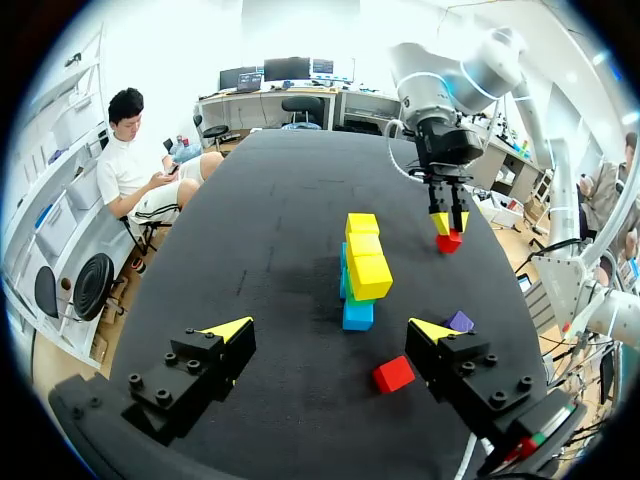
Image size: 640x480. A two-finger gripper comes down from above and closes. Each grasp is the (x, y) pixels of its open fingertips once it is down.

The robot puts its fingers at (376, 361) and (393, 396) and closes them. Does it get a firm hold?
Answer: Yes

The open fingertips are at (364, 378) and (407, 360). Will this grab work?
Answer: Yes

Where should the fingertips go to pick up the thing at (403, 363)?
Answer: [[360, 393], [419, 365]]

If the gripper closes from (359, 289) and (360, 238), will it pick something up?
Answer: No

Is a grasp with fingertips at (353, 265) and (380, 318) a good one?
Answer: No

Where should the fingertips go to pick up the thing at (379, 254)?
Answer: [[330, 263], [387, 262]]

